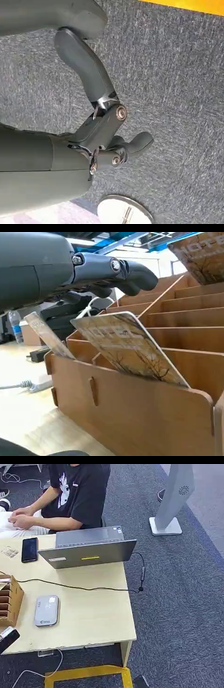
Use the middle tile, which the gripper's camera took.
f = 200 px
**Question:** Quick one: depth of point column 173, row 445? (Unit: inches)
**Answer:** 3.9in

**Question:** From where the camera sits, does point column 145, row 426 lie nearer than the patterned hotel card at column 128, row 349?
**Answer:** no

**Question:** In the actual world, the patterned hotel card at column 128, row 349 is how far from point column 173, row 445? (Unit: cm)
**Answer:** 5.2cm

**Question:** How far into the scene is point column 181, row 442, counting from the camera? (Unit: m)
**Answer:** 0.094m

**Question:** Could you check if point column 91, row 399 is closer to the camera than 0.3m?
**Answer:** yes

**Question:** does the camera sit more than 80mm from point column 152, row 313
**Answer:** yes

